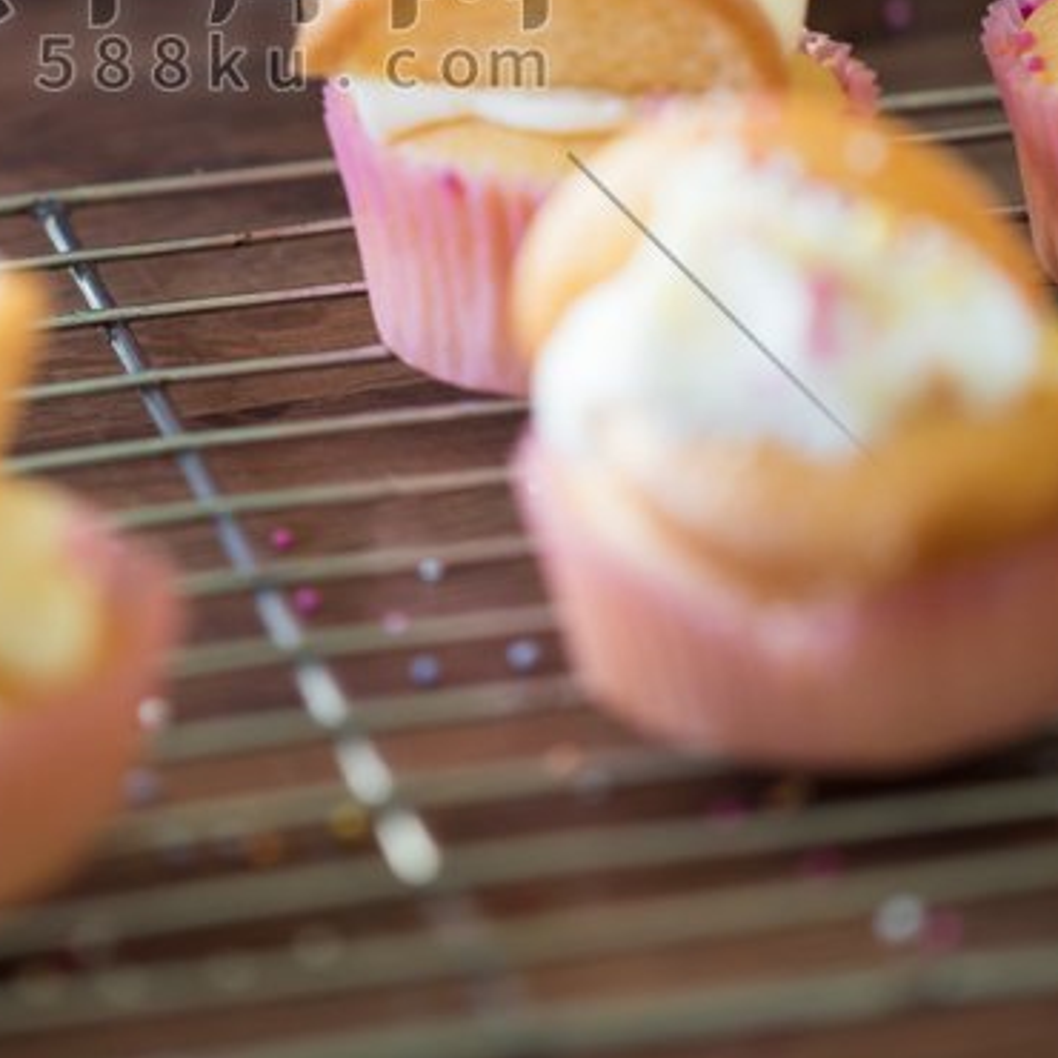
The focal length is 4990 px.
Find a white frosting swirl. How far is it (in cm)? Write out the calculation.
Location: (784, 321)
Edges: (544, 344), (1030, 304)
Span in the image = sqrt((1030 - 544)^2 + (344 - 304)^2) = 488 px
True span ≈ 4.7 cm
Distance = focal length * true span / span in the image = 4990 * 4.7 / 488 = 48.1 cm
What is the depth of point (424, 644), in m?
0.51
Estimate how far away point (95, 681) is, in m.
0.47
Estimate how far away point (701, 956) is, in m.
0.46
